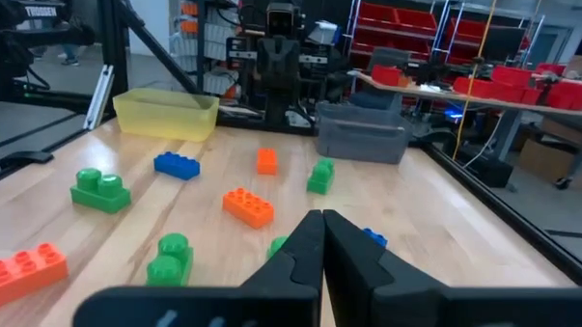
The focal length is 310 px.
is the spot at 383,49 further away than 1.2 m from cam yes
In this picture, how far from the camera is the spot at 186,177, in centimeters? 45.9 cm
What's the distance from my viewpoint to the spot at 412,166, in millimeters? 642 mm
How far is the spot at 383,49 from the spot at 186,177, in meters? 2.719 m
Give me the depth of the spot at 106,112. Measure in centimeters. 65.9 cm
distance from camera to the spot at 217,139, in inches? 25.0 in
